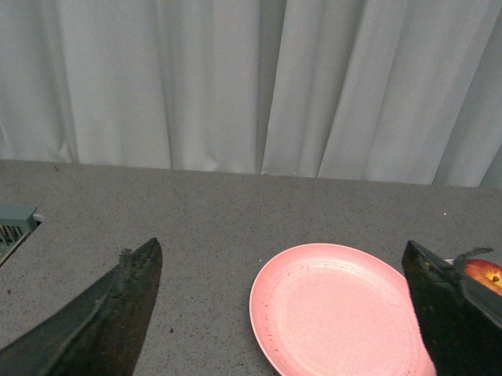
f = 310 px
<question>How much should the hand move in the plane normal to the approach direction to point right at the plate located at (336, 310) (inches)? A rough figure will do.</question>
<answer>Right 4 in and down 11 in.</answer>
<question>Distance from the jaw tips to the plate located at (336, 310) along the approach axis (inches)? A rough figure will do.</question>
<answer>8 in.</answer>
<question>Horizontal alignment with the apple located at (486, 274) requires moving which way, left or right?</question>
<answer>Right.</answer>
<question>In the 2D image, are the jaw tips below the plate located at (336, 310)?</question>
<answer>No.</answer>
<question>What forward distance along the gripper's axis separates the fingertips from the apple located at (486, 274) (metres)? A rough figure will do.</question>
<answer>0.20 m.</answer>
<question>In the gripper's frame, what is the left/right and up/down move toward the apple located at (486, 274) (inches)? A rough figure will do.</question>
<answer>Right 11 in and down 8 in.</answer>
